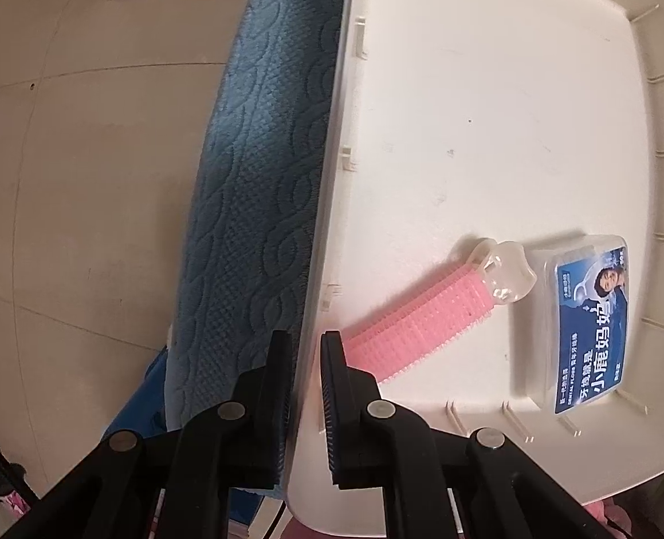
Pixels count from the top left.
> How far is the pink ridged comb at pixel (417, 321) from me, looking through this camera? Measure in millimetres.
Around 169 millimeters.
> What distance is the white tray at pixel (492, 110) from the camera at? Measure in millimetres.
Around 182 millimeters.
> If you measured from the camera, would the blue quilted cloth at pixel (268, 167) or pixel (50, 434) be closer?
The blue quilted cloth at pixel (268, 167).
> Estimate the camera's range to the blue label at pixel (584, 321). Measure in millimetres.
Around 161 millimeters.
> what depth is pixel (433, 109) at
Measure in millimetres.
Around 182 millimeters.
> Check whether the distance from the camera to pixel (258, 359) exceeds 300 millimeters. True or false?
False.
